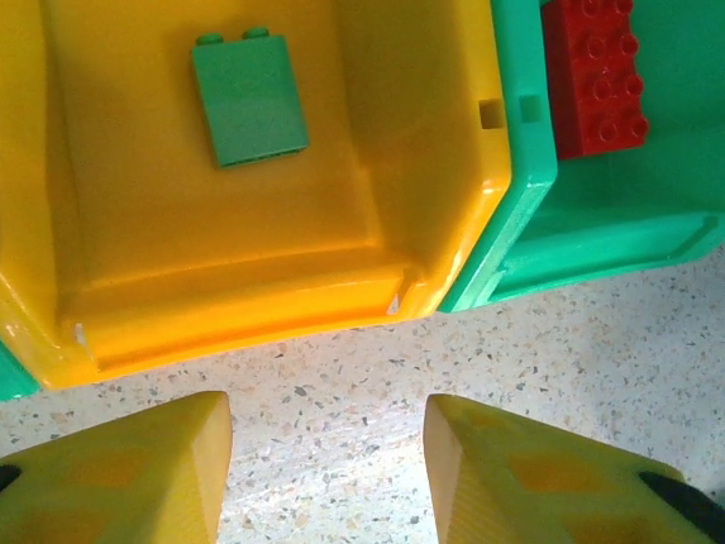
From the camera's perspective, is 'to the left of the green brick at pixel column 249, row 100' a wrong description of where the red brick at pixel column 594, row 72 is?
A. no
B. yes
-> B.
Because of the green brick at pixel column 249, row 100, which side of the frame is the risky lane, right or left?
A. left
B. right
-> A.
